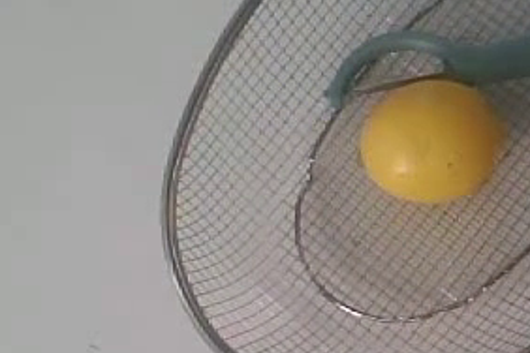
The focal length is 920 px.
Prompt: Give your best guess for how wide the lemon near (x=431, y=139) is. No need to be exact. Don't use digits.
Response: six centimetres

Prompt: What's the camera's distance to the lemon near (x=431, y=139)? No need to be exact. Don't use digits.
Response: forty centimetres

